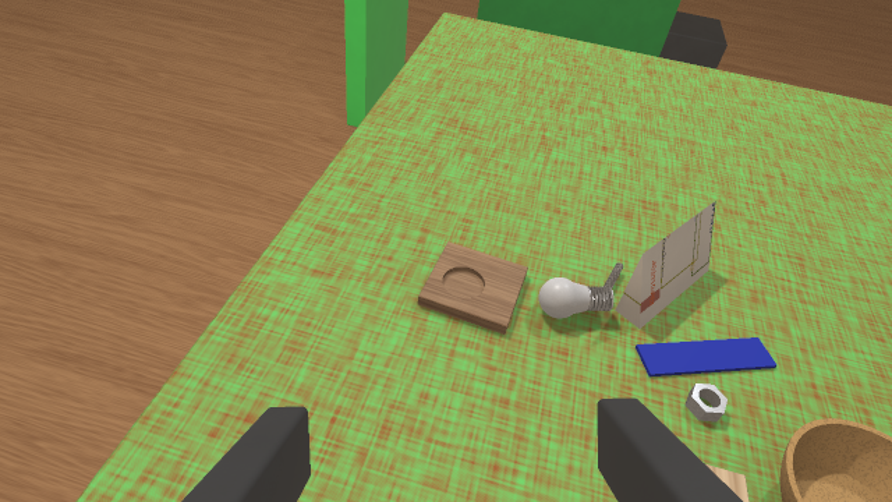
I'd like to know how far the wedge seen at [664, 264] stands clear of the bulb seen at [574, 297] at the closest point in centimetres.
0.9 centimeters

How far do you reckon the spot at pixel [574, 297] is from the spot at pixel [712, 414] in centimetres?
10.4 centimeters

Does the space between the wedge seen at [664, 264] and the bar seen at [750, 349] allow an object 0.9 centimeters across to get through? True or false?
True

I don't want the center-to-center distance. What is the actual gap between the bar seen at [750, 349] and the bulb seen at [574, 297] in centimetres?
2.7 centimeters

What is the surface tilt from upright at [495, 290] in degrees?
90 deg

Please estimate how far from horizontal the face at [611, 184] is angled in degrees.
0 deg

